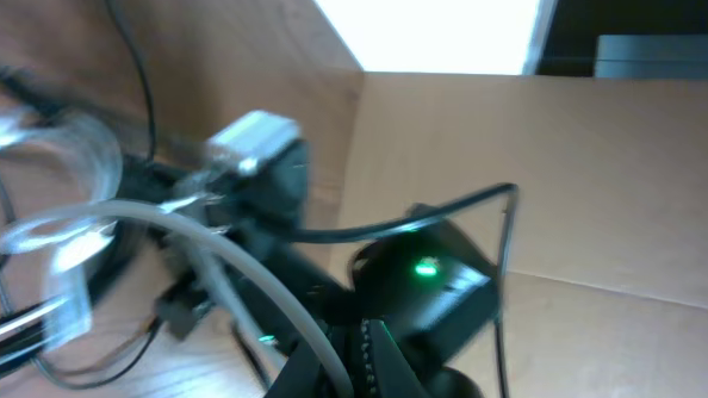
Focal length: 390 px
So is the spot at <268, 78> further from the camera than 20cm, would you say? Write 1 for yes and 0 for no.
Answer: 1
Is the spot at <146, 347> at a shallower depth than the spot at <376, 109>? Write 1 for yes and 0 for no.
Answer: 1
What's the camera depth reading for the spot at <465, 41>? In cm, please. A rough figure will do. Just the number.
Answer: 75
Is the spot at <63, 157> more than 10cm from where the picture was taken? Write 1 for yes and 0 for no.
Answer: 1
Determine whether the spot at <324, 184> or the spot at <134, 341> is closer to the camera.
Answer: spot at <134, 341>
